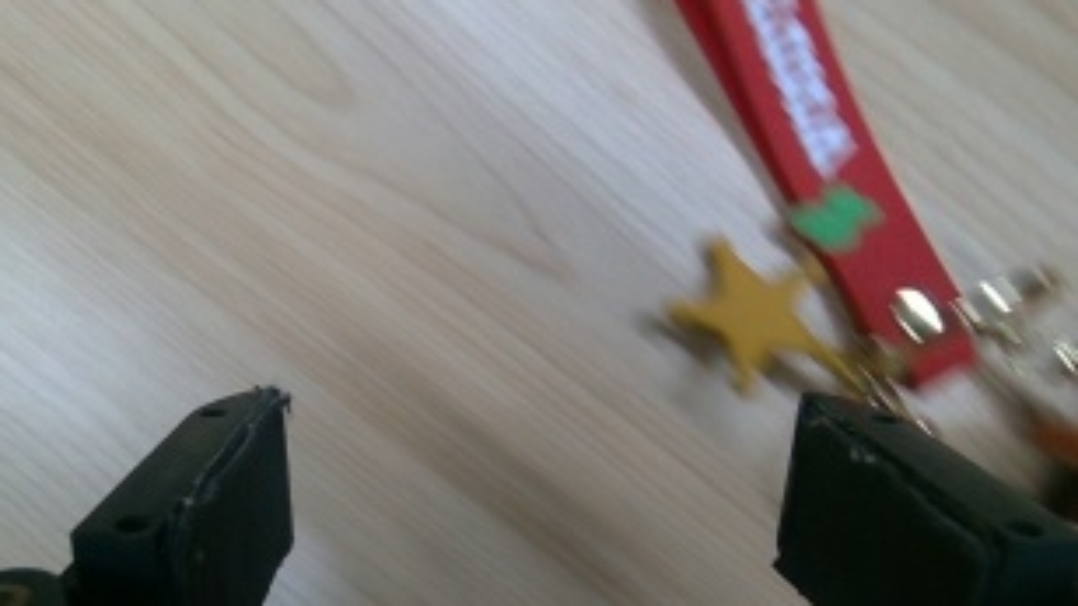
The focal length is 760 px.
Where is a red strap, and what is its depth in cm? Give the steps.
Location: (761, 33)
Edges: (773, 178), (866, 130)
Size in pixels = √((866 − 773)² + (178 − 130)²) = 105 px
Actual size ≈ 1.7 cm
Distance from the camera = focal length × actual size ÷ size in pixels = 760 × 1.7 ÷ 105 = 12.3 cm
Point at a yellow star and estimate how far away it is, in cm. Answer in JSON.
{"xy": [747, 317], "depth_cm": 12.9}
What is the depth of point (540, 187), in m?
0.136
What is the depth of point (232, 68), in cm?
13.3
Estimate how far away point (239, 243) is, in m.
0.133
